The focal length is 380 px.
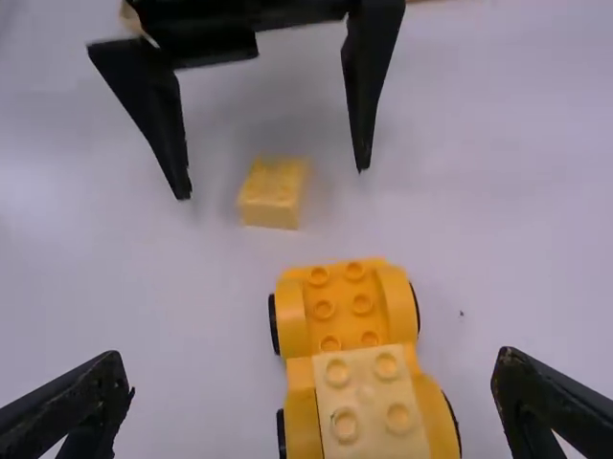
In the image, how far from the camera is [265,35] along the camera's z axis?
0.343 meters

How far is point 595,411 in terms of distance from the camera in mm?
62

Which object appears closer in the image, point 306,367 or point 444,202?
point 306,367

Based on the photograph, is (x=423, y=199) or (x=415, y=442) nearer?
(x=415, y=442)

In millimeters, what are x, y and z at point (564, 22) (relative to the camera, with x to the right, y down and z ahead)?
(234, -193, 338)

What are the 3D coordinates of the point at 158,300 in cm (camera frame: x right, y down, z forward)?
(-7.4, 3.3, 18.5)

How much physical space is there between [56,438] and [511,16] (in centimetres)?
44.1

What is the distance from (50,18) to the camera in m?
0.383

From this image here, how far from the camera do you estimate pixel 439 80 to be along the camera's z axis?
0.290 metres

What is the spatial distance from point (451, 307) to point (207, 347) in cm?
11.5

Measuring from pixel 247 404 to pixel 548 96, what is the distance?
0.290 meters

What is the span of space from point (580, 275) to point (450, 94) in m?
0.160

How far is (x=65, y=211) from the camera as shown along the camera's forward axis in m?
0.224

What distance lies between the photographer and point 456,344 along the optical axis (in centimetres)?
16.6

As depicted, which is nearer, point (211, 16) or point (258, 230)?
point (211, 16)

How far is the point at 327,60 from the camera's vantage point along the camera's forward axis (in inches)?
12.35

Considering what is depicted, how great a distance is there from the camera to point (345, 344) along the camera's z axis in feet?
0.471
